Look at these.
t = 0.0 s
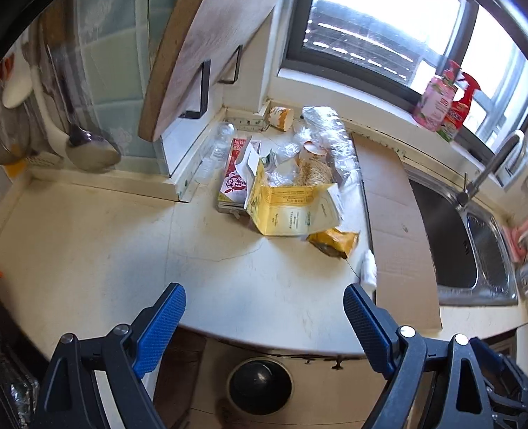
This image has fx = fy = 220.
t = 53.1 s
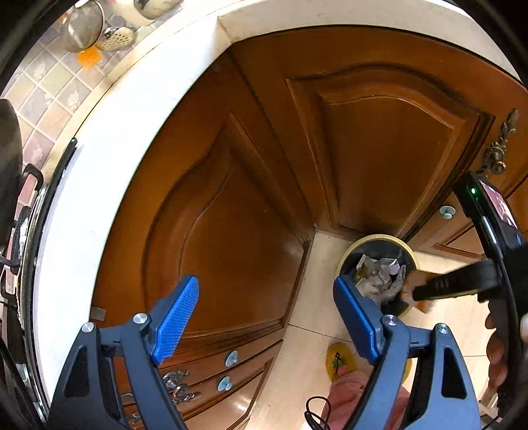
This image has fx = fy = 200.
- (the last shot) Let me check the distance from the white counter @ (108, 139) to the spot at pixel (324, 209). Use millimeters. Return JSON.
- {"value_mm": 510}
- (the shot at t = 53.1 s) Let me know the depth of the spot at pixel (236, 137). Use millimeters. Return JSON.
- {"value_mm": 224}
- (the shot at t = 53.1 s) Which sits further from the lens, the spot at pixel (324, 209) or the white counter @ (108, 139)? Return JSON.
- {"value": "spot at pixel (324, 209)"}
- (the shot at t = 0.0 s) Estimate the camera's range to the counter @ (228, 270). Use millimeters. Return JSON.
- {"value_mm": 284}
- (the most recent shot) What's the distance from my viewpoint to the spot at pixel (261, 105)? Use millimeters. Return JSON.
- {"value_mm": 242}
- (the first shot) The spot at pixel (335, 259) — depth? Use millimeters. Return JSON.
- {"value_mm": 316}
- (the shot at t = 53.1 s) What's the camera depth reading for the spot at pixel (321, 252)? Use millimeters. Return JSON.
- {"value_mm": 735}
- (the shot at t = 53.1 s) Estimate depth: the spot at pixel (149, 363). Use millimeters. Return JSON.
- {"value_mm": 47}
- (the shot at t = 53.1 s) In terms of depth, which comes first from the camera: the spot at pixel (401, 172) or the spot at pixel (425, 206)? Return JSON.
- {"value": "spot at pixel (401, 172)"}
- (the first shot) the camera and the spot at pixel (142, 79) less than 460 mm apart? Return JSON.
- {"value": true}
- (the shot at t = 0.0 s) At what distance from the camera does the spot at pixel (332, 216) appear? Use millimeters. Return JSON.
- {"value_mm": 289}
